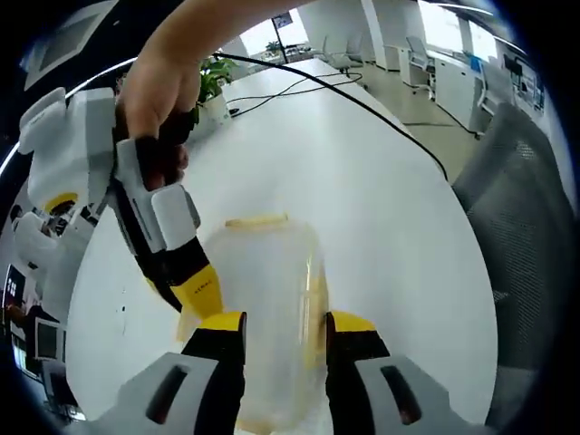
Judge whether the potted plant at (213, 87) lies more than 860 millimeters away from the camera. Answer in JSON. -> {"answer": false}
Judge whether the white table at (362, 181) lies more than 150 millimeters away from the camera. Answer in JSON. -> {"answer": true}
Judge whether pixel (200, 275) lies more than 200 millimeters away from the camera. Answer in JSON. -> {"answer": false}
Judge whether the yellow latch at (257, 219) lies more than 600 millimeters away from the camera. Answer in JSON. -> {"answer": false}
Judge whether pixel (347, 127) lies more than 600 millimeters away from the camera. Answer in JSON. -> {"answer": false}
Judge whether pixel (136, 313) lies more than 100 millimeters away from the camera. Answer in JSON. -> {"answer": true}
